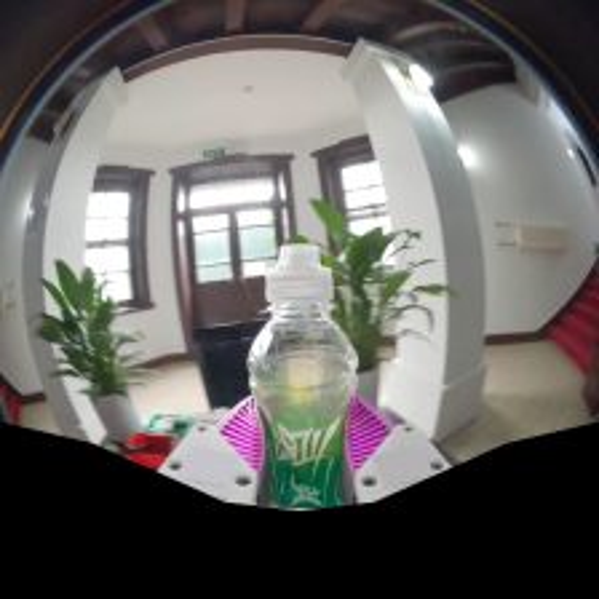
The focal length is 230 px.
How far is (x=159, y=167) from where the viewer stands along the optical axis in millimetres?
2762

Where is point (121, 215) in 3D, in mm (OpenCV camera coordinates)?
(-2810, -1299, 2650)

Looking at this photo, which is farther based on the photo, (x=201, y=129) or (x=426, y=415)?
(x=201, y=129)

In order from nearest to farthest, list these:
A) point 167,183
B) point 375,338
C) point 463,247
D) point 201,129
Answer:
point 375,338, point 463,247, point 201,129, point 167,183

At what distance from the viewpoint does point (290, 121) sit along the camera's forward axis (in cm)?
263.1

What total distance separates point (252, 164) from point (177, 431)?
3586mm

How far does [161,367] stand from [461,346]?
3.61m

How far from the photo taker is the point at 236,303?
3.68 m

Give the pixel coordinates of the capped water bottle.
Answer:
[300, 389]

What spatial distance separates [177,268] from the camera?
3150 mm

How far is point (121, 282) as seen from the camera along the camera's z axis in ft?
8.91

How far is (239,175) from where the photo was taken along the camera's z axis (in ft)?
11.12

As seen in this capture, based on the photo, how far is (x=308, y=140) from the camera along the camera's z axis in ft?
10.49

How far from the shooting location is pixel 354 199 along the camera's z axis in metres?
3.35

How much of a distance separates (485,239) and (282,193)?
10.063ft

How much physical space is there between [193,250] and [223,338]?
287.4 cm

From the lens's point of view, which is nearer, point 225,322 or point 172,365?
point 172,365

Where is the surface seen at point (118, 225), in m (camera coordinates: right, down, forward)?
(-2.800, -1.111, 2.622)
